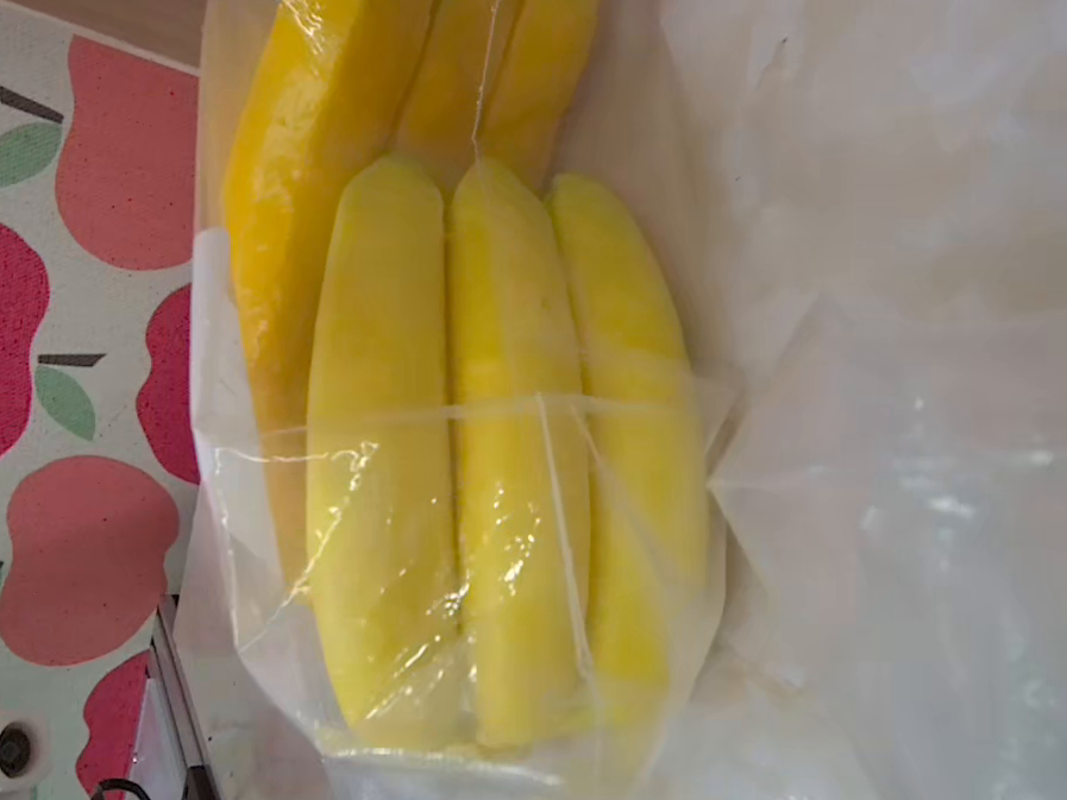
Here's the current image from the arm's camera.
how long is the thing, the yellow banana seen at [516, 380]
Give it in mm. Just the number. 135
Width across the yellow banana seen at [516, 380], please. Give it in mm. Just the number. 30
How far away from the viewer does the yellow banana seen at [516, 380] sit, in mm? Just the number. 182
